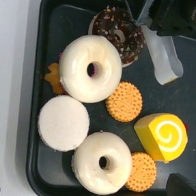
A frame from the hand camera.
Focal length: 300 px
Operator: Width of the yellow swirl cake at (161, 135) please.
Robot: around 5.7 cm
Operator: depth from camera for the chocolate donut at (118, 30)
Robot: around 34.6 cm
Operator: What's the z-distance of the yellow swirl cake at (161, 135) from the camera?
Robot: around 34.6 cm
